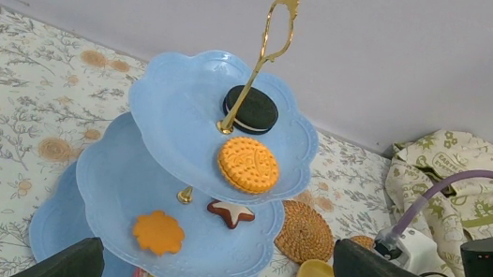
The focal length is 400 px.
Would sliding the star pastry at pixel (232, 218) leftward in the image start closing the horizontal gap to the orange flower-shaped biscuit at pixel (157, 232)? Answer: yes
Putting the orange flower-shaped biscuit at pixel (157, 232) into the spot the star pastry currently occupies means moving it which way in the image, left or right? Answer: right
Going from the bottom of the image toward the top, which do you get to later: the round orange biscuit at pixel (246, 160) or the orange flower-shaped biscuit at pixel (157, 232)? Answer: the round orange biscuit
